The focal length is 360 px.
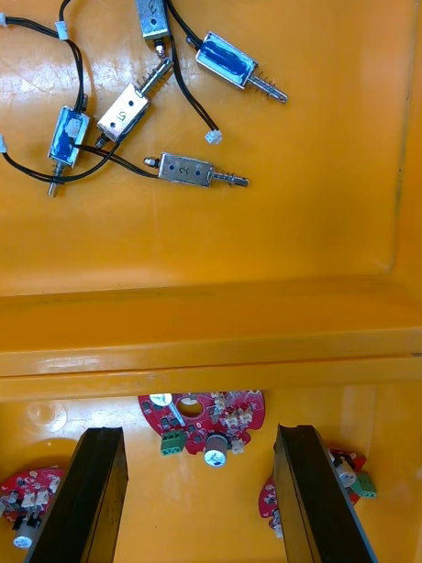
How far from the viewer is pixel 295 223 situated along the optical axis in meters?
0.228

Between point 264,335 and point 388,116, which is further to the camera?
point 388,116

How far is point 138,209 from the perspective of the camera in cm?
22.2

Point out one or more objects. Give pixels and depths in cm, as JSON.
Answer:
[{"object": "round red board", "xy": [200, 413], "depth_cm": 26.8}]

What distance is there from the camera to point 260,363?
0.188m

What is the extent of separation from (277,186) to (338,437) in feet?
0.657

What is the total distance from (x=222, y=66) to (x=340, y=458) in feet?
0.914

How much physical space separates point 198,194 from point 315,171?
72 millimetres

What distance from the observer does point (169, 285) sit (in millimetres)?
240

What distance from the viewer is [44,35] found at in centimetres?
18.7

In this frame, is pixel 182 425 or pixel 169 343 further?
pixel 182 425

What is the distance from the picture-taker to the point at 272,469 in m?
0.293

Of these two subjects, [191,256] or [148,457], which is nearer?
[191,256]

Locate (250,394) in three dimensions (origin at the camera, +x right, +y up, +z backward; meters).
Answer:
(0.027, -0.078, -0.252)

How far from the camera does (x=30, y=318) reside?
0.212 metres

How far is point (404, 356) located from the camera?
0.188 m

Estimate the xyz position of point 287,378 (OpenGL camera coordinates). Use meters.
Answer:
(0.040, -0.051, -0.191)

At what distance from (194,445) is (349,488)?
5.04 inches
